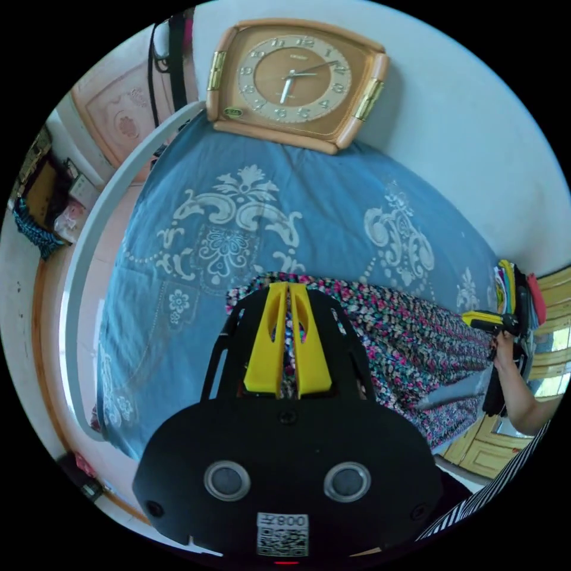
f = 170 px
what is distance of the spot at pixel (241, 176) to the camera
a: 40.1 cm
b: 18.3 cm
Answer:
a: 40.1 cm
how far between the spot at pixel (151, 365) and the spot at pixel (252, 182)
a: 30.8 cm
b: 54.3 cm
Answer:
b: 54.3 cm
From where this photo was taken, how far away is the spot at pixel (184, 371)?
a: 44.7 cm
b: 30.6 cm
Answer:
b: 30.6 cm
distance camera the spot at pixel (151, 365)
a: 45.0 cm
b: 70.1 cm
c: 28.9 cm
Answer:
c: 28.9 cm
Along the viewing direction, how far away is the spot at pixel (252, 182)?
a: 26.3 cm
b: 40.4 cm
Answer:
b: 40.4 cm
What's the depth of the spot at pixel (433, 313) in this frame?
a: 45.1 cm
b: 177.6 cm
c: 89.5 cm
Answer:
a: 45.1 cm
